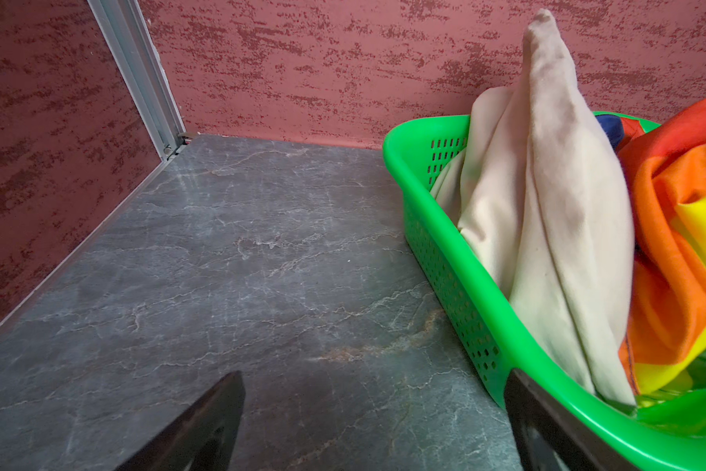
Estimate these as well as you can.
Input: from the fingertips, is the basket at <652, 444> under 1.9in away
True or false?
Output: false
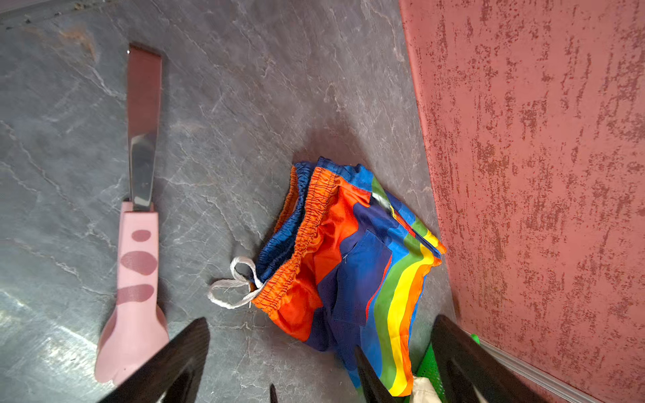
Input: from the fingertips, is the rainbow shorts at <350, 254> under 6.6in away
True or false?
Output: false
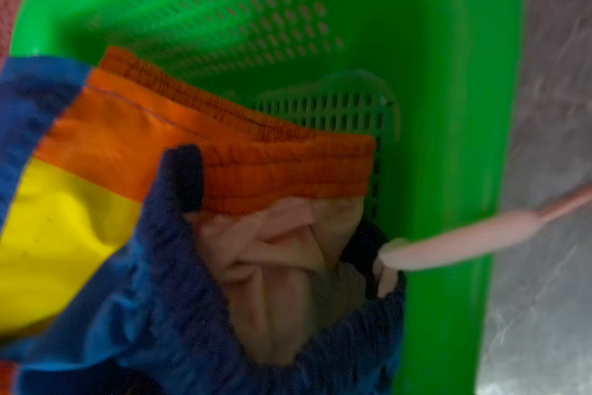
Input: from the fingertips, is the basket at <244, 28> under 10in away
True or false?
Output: true
